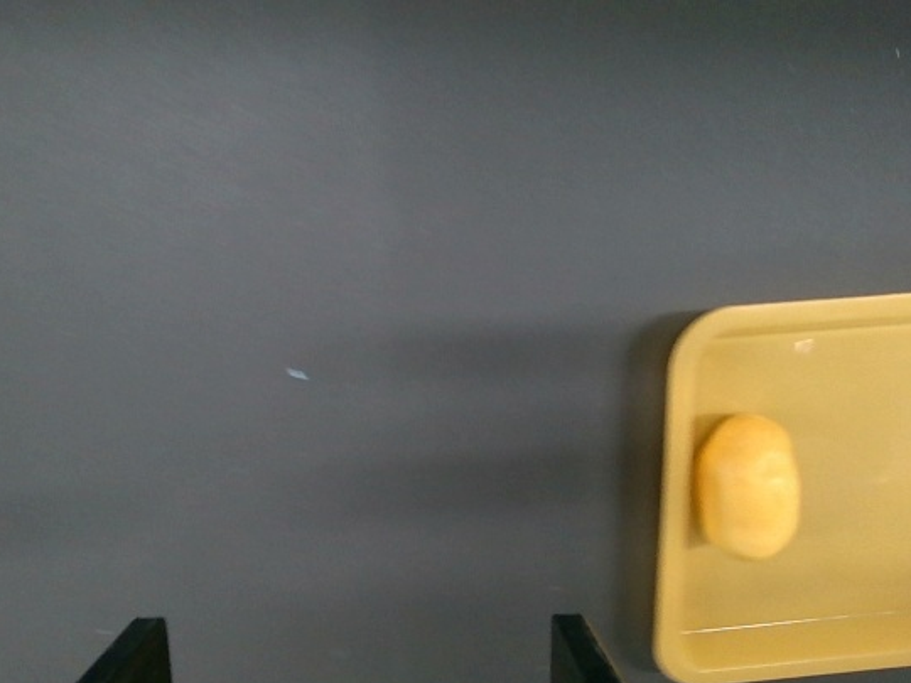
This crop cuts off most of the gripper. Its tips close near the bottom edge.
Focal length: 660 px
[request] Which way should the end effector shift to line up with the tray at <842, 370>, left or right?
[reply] Right.
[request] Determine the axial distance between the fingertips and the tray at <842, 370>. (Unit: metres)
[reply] 0.263 m.
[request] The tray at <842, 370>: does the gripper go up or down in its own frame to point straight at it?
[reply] Up.
